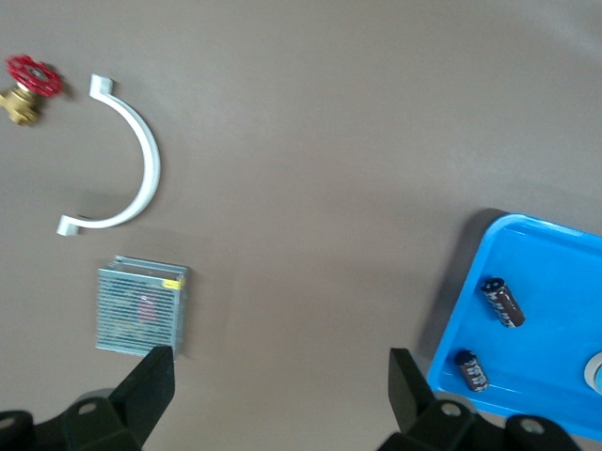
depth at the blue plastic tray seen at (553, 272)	475 mm
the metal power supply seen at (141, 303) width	104 mm
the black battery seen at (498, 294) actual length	69 mm
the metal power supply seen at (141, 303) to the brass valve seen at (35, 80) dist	277 mm
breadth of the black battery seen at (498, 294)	29 mm
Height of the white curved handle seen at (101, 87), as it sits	25 mm
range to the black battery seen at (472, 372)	473 mm
